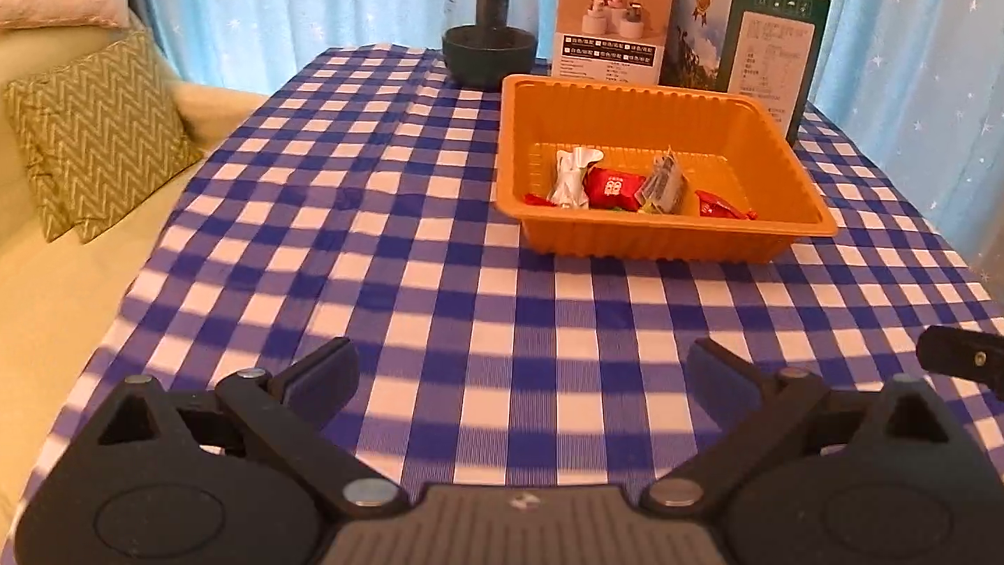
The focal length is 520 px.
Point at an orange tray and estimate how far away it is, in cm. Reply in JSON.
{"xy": [642, 116], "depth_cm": 52.2}
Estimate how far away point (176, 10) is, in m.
1.074
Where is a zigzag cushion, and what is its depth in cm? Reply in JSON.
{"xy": [98, 130], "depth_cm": 83.1}
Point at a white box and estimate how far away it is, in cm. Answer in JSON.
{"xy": [614, 15], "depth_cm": 57.1}
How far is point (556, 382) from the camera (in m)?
0.316
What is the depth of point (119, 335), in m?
0.290
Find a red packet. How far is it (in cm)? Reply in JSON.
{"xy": [610, 187], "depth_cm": 44.7}
